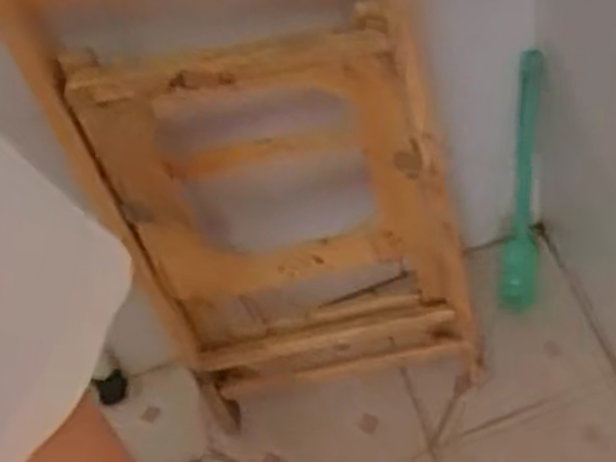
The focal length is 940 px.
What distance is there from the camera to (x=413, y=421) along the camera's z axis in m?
1.407

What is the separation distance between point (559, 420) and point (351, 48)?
0.686 meters

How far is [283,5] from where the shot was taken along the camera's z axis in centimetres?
100.8

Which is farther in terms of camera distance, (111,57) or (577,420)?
(577,420)

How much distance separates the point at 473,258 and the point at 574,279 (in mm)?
164

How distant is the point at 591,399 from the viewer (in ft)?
4.496

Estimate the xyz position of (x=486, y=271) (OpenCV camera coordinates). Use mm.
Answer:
(278, 64, 1457)

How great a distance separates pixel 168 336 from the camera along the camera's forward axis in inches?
53.95

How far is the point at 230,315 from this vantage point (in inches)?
52.31

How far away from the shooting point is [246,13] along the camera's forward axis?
40.00 inches

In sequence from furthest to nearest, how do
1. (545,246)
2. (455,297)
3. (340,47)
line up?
(545,246) → (455,297) → (340,47)

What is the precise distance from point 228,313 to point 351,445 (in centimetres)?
27.8

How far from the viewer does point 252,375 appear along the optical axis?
1435 mm

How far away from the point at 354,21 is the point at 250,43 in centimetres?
11.1

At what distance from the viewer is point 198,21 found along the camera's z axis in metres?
1.023

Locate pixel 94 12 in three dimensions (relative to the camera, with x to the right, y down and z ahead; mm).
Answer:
(-209, -223, 1020)

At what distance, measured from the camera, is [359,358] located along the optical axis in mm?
1409

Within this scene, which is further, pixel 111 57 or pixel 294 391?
pixel 294 391

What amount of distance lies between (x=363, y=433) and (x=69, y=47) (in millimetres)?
694

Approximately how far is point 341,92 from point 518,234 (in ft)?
1.677

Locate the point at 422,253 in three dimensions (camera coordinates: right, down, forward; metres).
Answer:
(0.159, 0.032, 1.315)

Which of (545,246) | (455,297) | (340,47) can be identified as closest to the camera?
(340,47)

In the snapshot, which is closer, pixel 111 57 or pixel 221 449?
pixel 111 57
